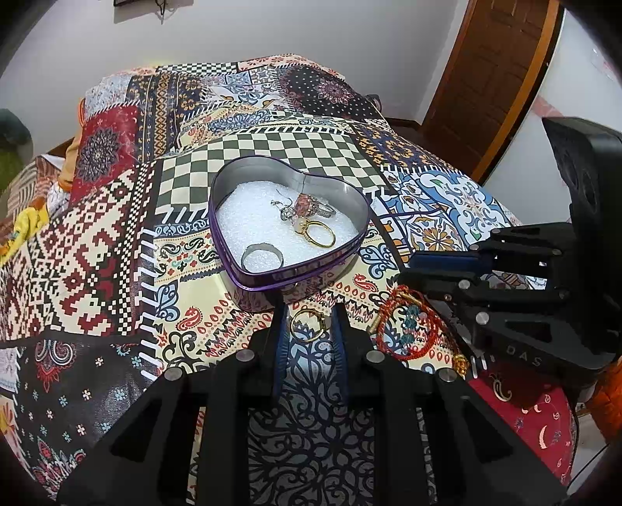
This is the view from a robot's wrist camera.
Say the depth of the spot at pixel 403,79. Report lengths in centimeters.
about 143.8 cm
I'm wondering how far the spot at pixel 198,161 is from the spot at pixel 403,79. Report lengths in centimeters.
about 197.4 cm
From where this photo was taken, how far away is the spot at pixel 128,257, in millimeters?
about 129 mm
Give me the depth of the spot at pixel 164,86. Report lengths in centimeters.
about 36.0 cm
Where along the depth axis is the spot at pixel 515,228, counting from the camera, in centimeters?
about 12.7 cm
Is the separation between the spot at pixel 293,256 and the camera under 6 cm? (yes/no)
no
